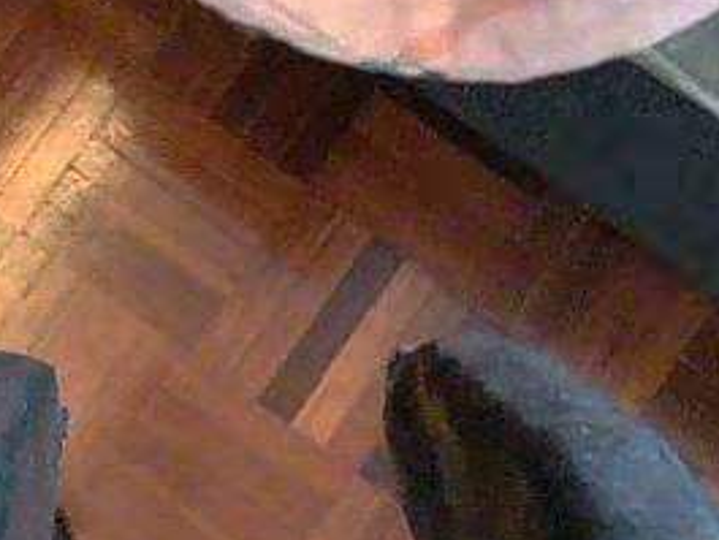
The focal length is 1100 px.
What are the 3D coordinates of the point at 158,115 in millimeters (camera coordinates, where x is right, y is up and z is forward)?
(-123, 92, 653)

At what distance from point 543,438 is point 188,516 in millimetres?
601

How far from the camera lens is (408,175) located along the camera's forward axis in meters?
0.675

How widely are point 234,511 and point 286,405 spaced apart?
0.072 meters

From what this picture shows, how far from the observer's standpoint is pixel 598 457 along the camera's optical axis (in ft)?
0.240

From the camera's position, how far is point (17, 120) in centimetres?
64.0

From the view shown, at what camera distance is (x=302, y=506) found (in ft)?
2.161

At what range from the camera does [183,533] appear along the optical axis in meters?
0.648

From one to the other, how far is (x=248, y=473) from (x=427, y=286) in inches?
6.20

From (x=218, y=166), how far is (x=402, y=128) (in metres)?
0.114

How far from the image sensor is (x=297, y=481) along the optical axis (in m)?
0.659

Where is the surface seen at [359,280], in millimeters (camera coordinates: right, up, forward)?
(-3, -8, 668)

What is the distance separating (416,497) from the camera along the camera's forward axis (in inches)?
3.96

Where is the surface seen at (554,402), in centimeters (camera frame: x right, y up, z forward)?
(1.4, -1.0, 8.0)

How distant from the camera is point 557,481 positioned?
72 mm

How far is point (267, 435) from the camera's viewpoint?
0.657 meters
